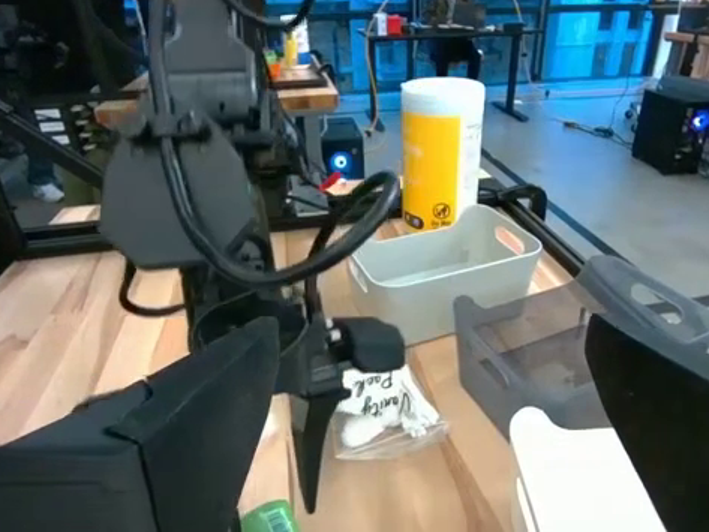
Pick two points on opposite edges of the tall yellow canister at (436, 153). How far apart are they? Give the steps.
Actual size ~ 10.0 cm
Opposite edges: (403, 153), (480, 153)
Size in pixels = 480 - 403 = 77 px
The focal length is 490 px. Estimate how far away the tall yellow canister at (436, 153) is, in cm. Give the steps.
Depth = focal length * actual size / size in pixels = 490 * 10.0 / 77 = 63.6 cm
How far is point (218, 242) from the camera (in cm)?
20.7
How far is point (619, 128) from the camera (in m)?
4.391
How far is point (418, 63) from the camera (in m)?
4.709
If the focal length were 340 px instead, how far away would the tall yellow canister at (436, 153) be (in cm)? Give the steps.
Depth = focal length * actual size / size in pixels = 340 * 10.0 / 77 = 44.2 cm
